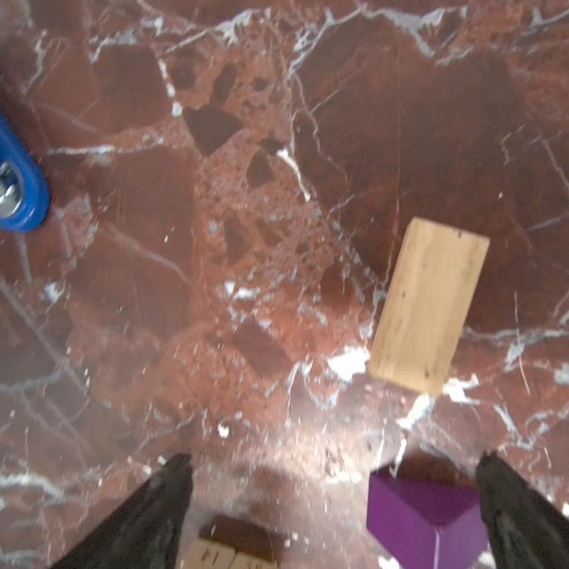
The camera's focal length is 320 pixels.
[request] Is the purple block at pixel (424,517) sitting left or right of the fingertips?
[reply] Right, as far as I can tell.
[request] Project the fingertip-to-purple block at pixel (424,517) vector onto the approach axis: how long is it? A rough figure will do.
[reply] It's 18 millimetres.
[request] How far above or below the gripper's pointing line is the purple block at pixel (424,517) in the wrist camera image? A rough figure will do.
[reply] Offset is 55 millimetres down.
